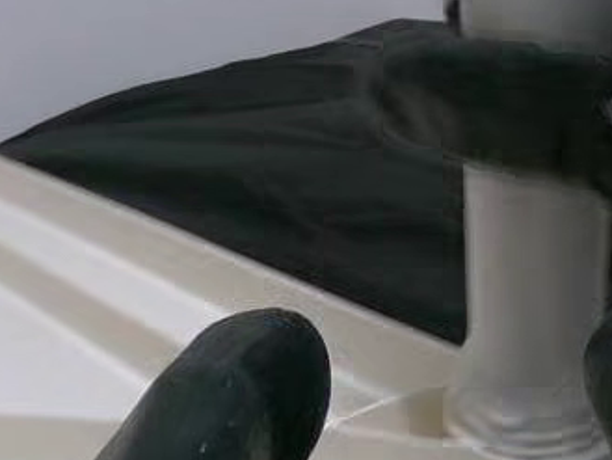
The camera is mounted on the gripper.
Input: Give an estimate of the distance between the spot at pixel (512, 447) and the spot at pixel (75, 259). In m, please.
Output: The 3D distance between the spot at pixel (512, 447) and the spot at pixel (75, 259) comes to 0.256 metres.
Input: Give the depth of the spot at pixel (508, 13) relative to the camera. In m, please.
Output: Seen from the camera, the spot at pixel (508, 13) lies at a depth of 0.143 metres.
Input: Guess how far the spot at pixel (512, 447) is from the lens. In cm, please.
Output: From where the picture was taken, the spot at pixel (512, 447) is about 19.0 centimetres away.
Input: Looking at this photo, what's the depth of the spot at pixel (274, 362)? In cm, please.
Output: Relative to the camera, the spot at pixel (274, 362) sits at a depth of 8.3 centimetres.
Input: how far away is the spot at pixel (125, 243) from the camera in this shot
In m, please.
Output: The spot at pixel (125, 243) has a depth from the camera of 0.368 metres.
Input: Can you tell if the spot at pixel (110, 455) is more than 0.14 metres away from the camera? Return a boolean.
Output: false
